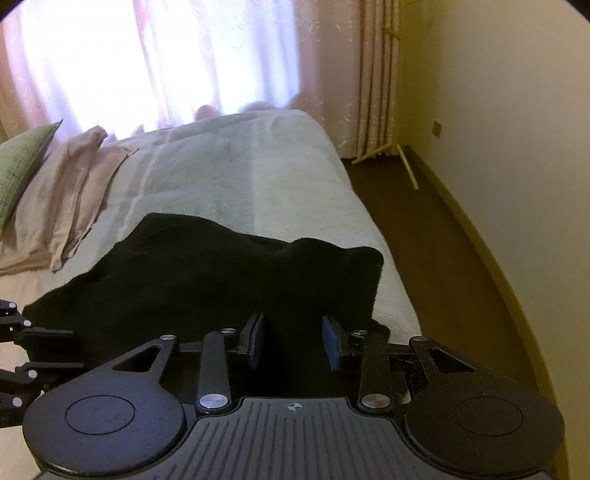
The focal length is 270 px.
Measured from the camera, the spot at pixel x=368, y=47 is 112.7 centimetres away.
Measured from the camera, the spot at pixel x=468, y=240 is 131.3 centimetres away.
Measured from the camera, the spot at pixel x=226, y=121 is 93.9 centimetres away.
Measured from the camera, the spot at pixel x=213, y=285 is 22.4 centimetres away.
Measured from the camera, the spot at pixel x=222, y=191 is 65.5 centimetres away.
